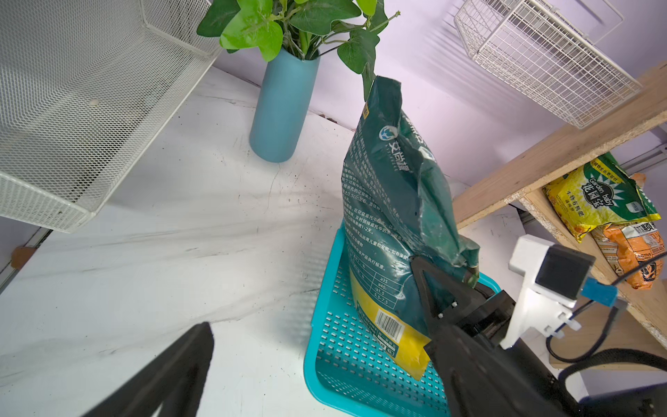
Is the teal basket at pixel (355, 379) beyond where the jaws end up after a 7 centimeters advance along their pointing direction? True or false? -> true
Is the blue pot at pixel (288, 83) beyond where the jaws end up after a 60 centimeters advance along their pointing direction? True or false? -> false
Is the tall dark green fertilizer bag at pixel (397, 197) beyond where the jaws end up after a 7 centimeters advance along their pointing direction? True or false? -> true
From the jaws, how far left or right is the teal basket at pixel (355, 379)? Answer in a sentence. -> Lining my fingers up with the teal basket at pixel (355, 379) takes a sideways move of 3.8 centimeters right.
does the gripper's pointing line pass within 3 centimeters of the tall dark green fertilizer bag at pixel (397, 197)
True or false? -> false
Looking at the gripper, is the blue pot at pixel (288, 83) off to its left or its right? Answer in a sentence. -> With respect to the fingers, the blue pot at pixel (288, 83) is located on the left.
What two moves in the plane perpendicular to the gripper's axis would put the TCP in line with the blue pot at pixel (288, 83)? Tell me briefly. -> Shift 6.4 centimeters left and 8.3 centimeters up.
